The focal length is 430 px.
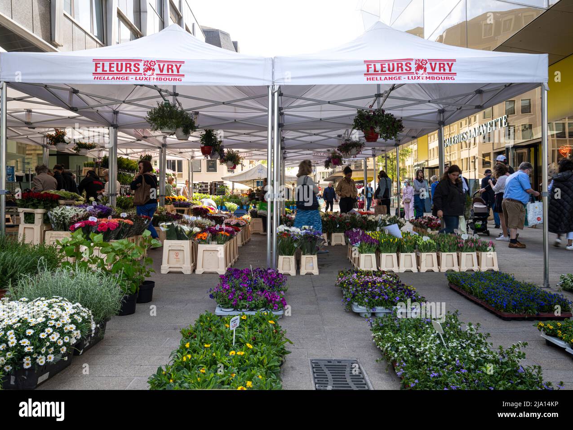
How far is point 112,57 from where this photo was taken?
19.0 ft

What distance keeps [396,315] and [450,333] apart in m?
0.80

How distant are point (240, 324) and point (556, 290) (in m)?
4.71

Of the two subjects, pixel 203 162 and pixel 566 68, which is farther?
pixel 203 162

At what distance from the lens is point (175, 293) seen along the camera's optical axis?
5.77m

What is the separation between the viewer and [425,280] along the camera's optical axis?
658 centimetres

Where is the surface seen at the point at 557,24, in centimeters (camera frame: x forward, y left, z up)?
(995, -631, 442)

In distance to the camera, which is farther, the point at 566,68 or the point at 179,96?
the point at 566,68

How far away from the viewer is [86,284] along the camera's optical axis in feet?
12.6

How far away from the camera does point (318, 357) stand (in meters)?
3.57

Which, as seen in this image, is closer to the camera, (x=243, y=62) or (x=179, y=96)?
(x=243, y=62)

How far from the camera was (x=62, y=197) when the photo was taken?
805 centimetres

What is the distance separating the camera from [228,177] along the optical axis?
68.2ft

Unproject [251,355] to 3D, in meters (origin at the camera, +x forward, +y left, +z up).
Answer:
(2.96, 0.24, -0.97)

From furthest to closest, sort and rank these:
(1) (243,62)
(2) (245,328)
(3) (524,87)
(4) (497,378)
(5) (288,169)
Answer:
(5) (288,169)
(3) (524,87)
(1) (243,62)
(2) (245,328)
(4) (497,378)

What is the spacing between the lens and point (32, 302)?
10.6ft

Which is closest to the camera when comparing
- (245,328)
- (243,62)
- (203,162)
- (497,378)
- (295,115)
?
(497,378)

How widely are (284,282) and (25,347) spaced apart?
284cm

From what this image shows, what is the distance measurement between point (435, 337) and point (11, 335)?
297cm

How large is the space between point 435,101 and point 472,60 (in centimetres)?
236

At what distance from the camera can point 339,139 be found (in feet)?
48.5

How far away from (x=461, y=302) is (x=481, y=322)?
2.72 ft

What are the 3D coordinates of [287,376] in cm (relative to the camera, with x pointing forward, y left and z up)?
(318, -1, -120)
